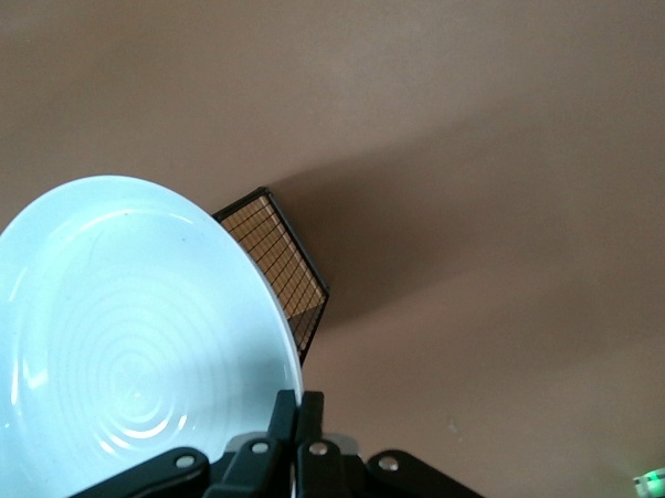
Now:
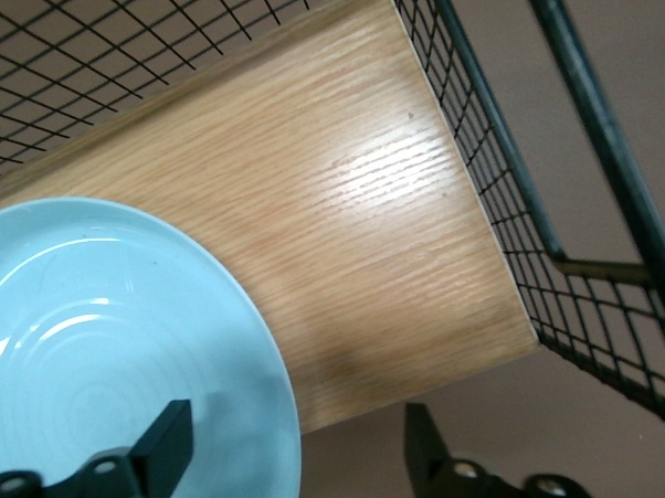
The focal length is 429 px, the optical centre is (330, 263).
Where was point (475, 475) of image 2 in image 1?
on the gripper
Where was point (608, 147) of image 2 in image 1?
moved
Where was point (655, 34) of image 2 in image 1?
[411, 136]
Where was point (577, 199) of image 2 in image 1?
[377, 235]
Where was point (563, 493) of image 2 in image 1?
on the gripper
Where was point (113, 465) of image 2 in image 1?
on the gripper
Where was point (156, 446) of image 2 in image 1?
on the gripper
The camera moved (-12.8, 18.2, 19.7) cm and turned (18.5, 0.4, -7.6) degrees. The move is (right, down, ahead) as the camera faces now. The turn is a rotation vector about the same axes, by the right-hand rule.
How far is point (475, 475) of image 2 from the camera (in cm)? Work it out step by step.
Same point in image 1: it moves with the camera, so can't triangulate
Depth ≈ 10.6 cm
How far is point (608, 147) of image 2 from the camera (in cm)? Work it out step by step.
Same point in image 1: it moved, so can't triangulate
Depth ≈ 6.7 cm
